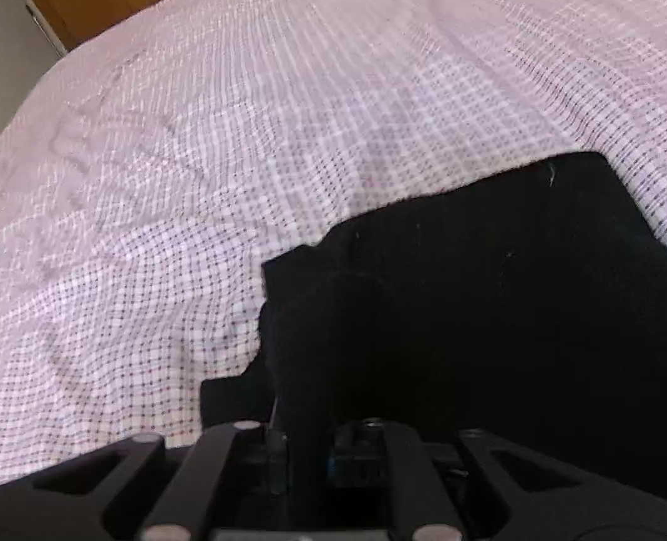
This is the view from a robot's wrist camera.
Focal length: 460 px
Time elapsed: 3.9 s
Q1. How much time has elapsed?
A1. 3.9 seconds have elapsed.

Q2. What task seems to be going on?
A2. Handling or folding a garment or cloth

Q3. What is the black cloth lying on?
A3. A light pinkish sheet

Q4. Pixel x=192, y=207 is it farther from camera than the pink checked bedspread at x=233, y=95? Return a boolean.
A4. false

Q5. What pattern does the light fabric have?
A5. It has a small checked pattern of thin lines.

